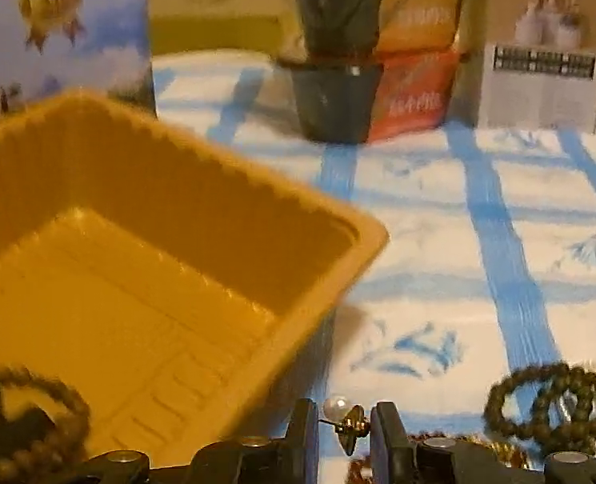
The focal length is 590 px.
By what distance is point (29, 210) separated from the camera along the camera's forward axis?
1.062ft

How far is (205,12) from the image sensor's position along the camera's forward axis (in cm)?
85.8

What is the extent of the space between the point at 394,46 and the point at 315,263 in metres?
0.312

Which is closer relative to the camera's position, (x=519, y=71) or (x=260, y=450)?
(x=260, y=450)

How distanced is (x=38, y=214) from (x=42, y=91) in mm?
97

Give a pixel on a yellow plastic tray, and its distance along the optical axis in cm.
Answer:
(106,231), 33.6 cm

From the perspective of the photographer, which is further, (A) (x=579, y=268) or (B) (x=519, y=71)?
(B) (x=519, y=71)

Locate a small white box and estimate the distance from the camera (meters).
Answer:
(546, 39), 0.537 meters

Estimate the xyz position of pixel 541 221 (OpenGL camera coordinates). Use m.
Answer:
(0.175, 0.016, -0.406)

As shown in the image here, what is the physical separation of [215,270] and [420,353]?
0.117 m

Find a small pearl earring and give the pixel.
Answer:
[343, 416]

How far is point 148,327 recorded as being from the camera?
0.289m

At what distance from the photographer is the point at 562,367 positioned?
0.262m

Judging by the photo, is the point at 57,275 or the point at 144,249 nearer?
the point at 57,275

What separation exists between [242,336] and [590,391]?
0.170 metres

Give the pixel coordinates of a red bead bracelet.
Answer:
[362,472]

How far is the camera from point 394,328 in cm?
30.5

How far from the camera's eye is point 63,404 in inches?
9.28

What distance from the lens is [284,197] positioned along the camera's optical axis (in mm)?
297

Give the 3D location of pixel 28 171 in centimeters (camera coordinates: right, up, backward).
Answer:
(-15.4, 4.1, -31.6)

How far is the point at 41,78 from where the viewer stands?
368 millimetres
